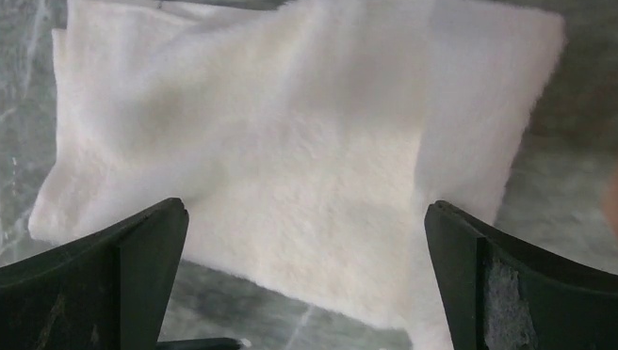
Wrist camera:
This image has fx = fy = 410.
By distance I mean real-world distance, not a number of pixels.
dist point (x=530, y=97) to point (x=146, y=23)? My estimate is 19.5 centimeters.
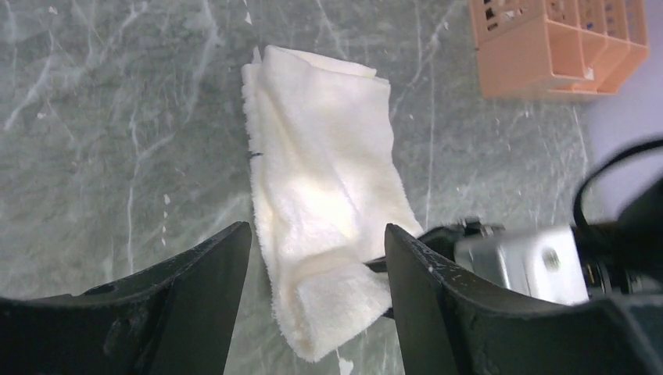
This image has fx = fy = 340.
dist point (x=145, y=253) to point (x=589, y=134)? My estimate is 72.2 centimeters.
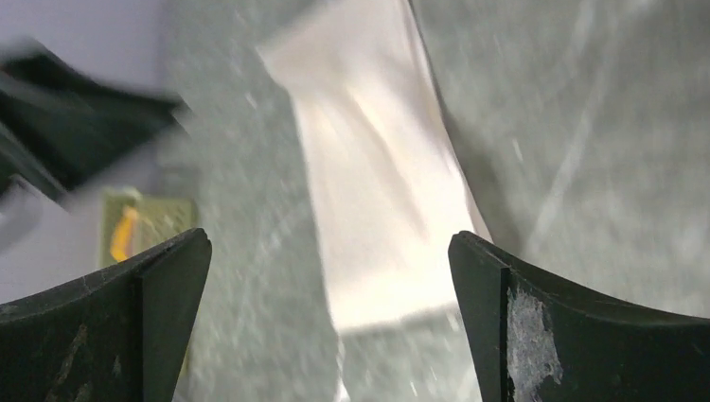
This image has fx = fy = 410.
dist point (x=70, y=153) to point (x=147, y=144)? My estimate is 4.4 centimeters.
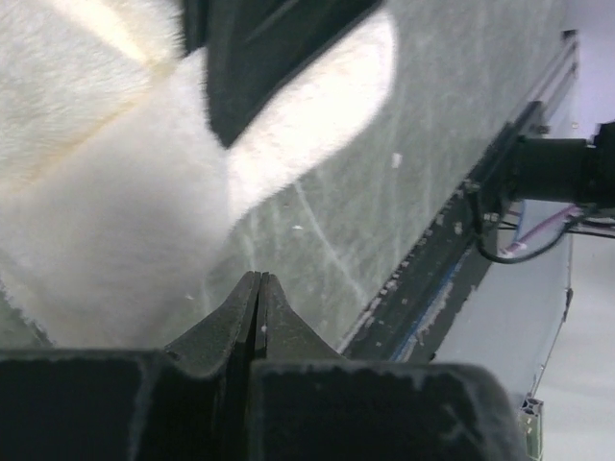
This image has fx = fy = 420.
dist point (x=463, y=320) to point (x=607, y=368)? My estimate is 93.2 centimeters.
